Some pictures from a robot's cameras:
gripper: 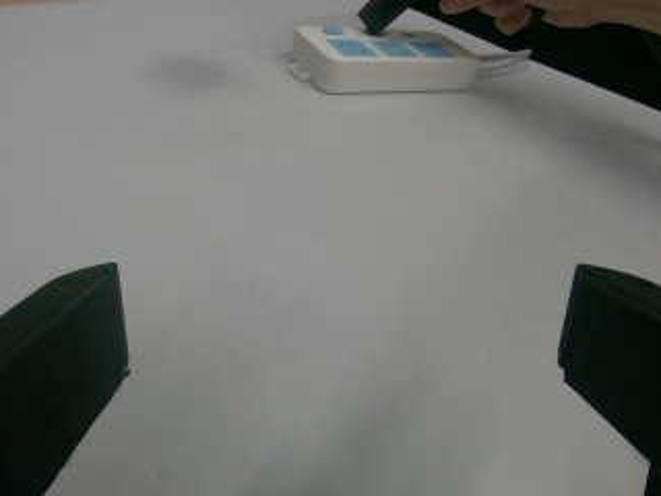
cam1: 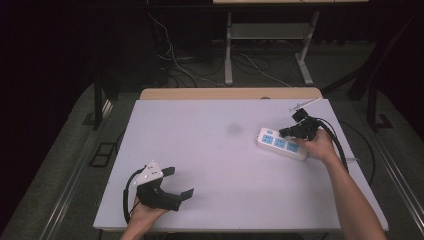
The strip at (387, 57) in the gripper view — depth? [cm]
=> That's 36.4 centimetres.
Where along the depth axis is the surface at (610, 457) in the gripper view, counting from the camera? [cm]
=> I'd say 18.1 centimetres.
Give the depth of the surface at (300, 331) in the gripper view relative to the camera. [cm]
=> I'd say 18.8 centimetres.
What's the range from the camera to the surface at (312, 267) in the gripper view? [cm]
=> I'd estimate 21.6 centimetres.
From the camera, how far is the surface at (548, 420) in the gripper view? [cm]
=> 18.6 centimetres, roughly.
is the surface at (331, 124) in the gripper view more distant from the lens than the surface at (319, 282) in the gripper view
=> Yes
